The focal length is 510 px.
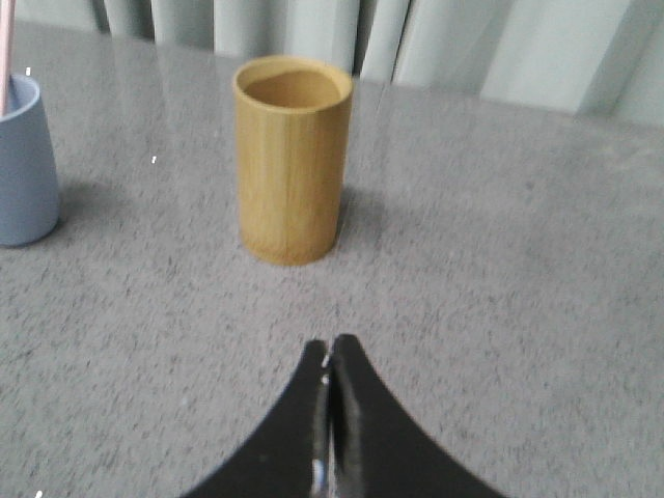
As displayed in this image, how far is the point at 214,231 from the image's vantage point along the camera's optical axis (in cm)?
41.2

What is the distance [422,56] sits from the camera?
0.639 metres

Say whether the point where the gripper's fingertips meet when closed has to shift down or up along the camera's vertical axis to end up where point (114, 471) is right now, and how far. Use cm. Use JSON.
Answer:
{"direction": "down", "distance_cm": 8.8}

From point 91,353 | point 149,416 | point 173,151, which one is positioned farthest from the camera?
point 173,151

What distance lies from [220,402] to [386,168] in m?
0.294

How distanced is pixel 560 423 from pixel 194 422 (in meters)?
0.214

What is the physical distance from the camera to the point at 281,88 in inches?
14.63

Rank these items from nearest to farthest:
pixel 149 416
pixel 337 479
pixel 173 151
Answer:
pixel 337 479 < pixel 149 416 < pixel 173 151

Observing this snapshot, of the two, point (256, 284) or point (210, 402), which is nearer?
point (210, 402)

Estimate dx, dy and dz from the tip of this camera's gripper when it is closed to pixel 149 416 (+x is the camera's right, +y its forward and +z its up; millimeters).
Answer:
(-103, 171, -68)

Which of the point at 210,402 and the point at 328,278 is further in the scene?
the point at 328,278

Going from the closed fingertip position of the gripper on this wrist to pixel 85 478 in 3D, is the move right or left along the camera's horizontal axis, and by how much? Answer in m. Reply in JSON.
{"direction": "left", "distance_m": 0.125}

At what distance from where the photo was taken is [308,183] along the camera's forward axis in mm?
340

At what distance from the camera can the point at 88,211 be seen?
0.418m

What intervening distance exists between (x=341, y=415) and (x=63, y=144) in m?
0.492

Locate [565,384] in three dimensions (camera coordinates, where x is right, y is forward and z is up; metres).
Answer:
(0.151, 0.329, -0.094)

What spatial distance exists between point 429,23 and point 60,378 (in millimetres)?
536

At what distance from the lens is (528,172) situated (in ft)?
1.724

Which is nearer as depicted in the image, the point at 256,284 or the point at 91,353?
the point at 91,353

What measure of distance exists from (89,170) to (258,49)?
324 millimetres

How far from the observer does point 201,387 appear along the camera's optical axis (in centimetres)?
30.4

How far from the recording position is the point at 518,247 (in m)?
0.432

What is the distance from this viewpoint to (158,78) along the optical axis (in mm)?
615

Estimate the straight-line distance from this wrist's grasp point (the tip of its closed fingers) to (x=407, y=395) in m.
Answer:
0.211

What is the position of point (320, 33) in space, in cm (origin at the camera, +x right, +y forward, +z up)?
(-1.1, 64.7, 25.6)

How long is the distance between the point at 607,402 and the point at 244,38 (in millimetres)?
580

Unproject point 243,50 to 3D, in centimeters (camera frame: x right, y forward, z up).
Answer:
(-11.3, 68.2, 24.8)
